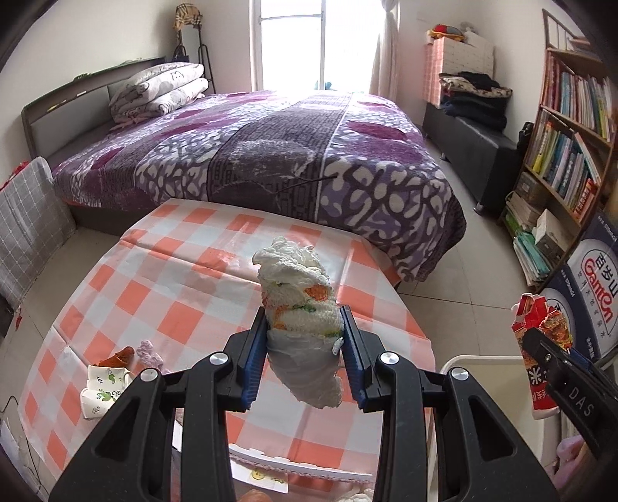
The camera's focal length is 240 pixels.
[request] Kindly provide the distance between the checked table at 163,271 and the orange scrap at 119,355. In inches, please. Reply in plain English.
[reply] The estimated distance from the orange scrap at 119,355 to the checked table at 163,271 is 6.4 inches.
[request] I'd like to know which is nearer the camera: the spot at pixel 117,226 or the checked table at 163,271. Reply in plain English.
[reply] Comparing the spot at pixel 117,226 with the checked table at 163,271, the nearer to the camera is the checked table at 163,271.
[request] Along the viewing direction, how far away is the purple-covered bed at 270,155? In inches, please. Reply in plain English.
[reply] Seen from the camera, the purple-covered bed at 270,155 lies at a depth of 18.5 inches.
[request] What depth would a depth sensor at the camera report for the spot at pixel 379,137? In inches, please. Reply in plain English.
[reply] The spot at pixel 379,137 appears at a camera distance of 22.3 inches.
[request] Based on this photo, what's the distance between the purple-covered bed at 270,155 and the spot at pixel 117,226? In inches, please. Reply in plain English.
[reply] Taking depth into account, the purple-covered bed at 270,155 and the spot at pixel 117,226 are 29.5 inches apart.
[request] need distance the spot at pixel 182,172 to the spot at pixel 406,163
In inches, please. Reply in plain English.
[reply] The actual distance between the spot at pixel 182,172 and the spot at pixel 406,163 is close to 20.5 inches.
